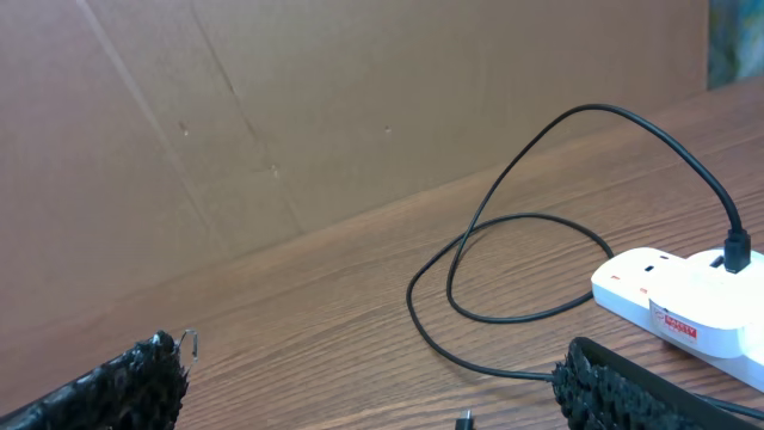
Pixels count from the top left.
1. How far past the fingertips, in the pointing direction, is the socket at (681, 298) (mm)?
roughly 120 mm
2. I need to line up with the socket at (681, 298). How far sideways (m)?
0.18 m to the right
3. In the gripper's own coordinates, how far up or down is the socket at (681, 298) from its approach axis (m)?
0.07 m down
